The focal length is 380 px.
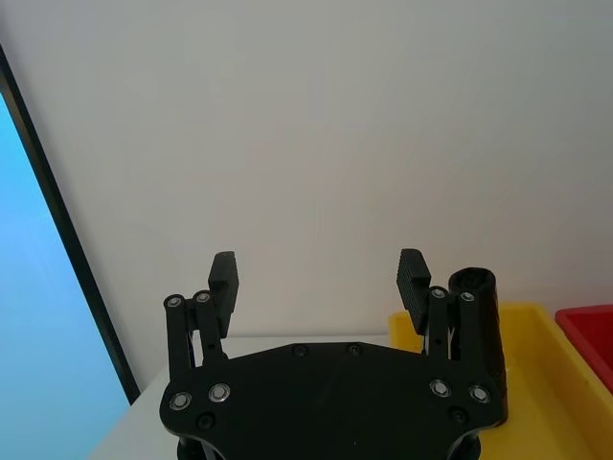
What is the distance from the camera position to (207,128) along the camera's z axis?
0.470 metres

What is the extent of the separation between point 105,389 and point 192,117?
60.4 cm

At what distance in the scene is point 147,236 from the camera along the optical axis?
0.529m

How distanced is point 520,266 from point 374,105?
267 mm

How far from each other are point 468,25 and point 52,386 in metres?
0.963

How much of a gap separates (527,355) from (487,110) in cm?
31.3

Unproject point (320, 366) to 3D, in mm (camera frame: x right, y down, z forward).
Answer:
(5, 41, 116)

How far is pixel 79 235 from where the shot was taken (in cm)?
56.1

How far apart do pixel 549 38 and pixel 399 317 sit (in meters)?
0.357

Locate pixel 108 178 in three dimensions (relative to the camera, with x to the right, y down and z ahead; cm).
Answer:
(-27.0, -7.2, 51.4)

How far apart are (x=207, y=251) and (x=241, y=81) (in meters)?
0.223

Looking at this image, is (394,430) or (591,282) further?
(591,282)

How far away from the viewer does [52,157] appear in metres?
0.518

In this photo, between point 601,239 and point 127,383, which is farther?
point 127,383

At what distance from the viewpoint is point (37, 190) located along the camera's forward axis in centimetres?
59.0

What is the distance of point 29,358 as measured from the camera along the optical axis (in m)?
0.754

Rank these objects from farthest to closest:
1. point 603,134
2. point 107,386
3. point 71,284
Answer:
1. point 107,386
2. point 71,284
3. point 603,134

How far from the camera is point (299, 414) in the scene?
0.102 metres

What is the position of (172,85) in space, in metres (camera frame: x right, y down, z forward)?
(-0.162, -0.178, 0.458)

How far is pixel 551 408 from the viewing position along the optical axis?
407mm

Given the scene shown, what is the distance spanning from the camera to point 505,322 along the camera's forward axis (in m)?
0.481

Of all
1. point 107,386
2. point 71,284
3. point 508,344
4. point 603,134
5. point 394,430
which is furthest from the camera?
point 107,386

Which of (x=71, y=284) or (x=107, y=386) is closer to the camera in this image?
(x=71, y=284)
